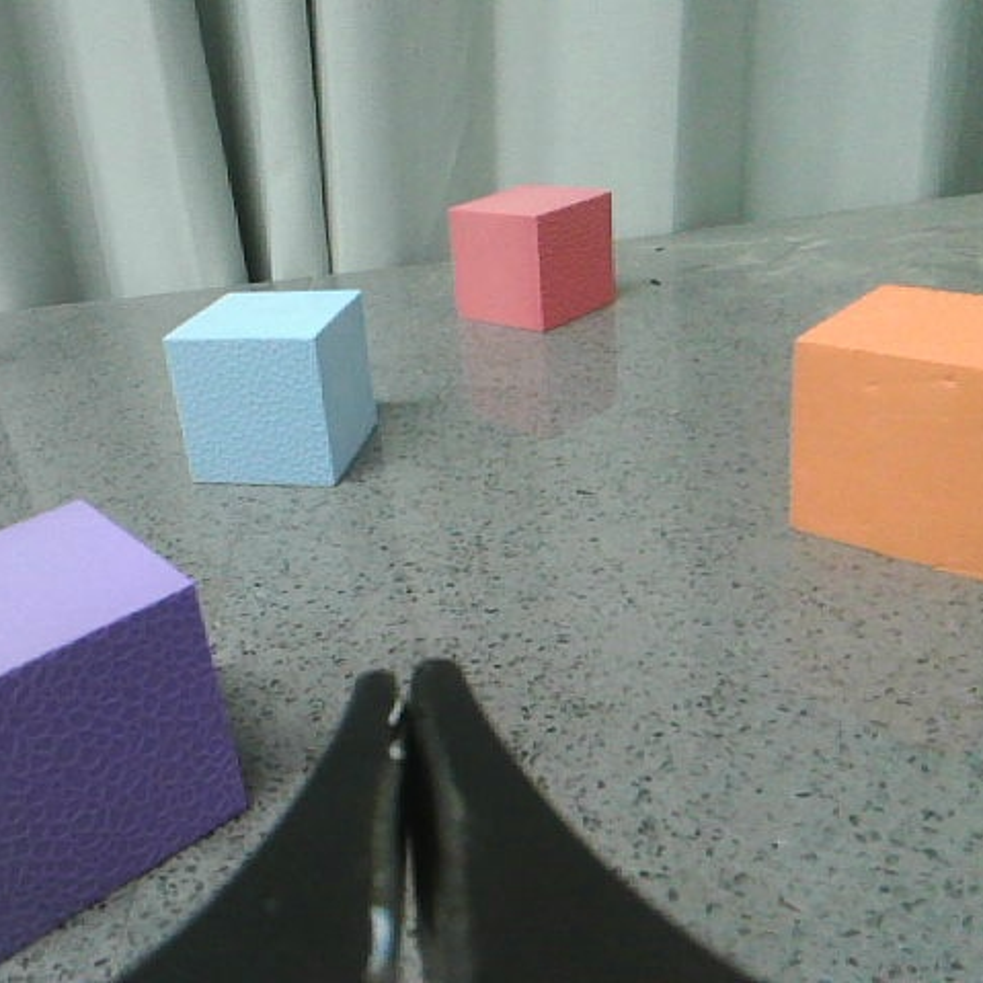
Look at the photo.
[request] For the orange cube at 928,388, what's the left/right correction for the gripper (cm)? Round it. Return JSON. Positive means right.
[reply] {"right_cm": 13}
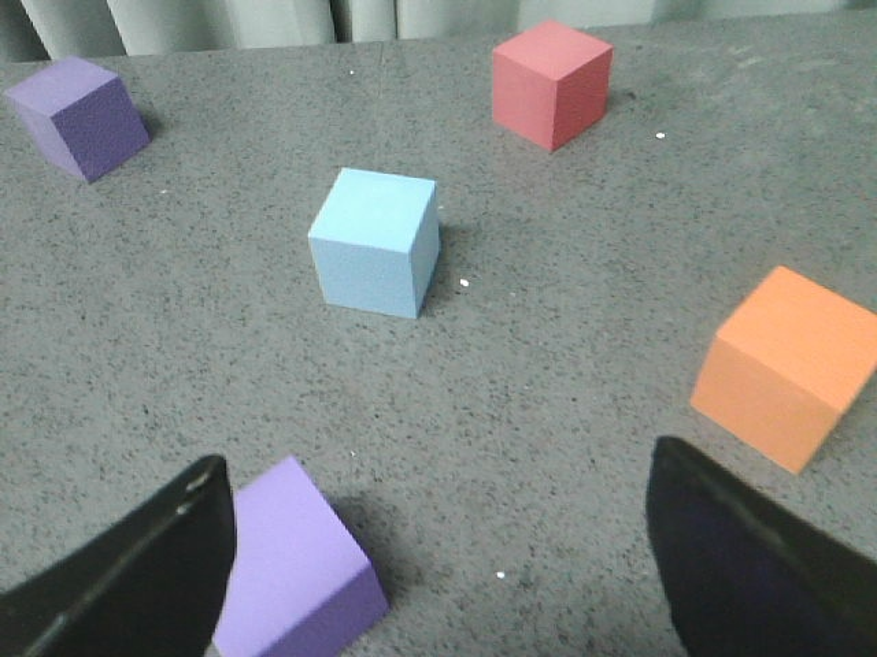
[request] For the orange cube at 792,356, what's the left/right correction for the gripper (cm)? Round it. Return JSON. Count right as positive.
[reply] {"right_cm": 16}
